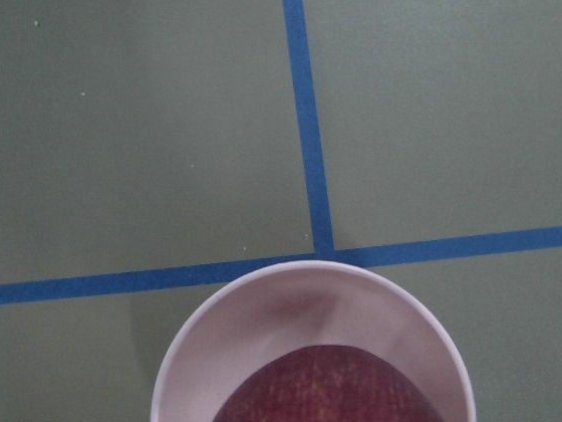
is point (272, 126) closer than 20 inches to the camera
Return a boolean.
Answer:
True
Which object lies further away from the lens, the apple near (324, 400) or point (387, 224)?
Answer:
Point (387, 224).
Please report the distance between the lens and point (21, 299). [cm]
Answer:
23.4 centimeters.
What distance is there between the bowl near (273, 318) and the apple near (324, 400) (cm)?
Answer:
7.0 centimeters.
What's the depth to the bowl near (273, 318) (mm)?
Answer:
212 millimeters.
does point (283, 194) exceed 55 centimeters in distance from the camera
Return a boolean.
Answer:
False
